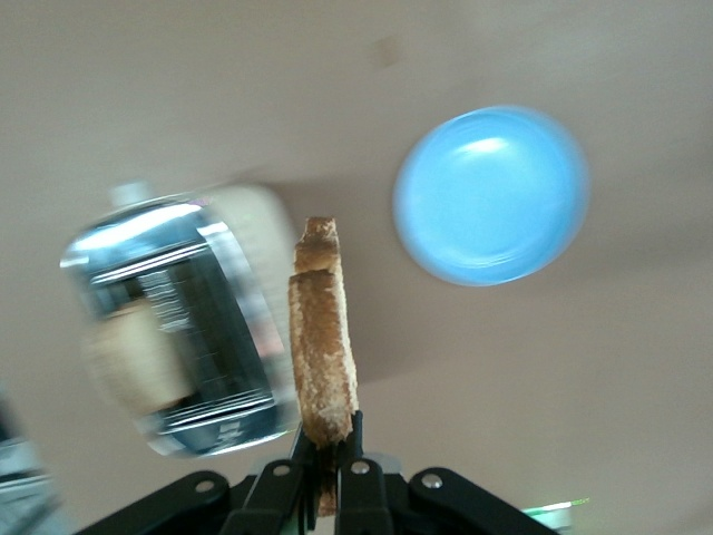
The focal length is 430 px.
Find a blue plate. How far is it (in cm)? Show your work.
Pixel: (491, 194)
Edges: (490, 108), (490, 284)
Span in the image = 284 − 108 = 176 px
Real span ≈ 19.9 cm
Depth = focal length × real span / span in the image = 430 × 19.9 / 176 = 48.6 cm
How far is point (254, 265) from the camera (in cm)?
39.2
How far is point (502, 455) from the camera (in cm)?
59.7
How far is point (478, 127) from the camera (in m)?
0.47
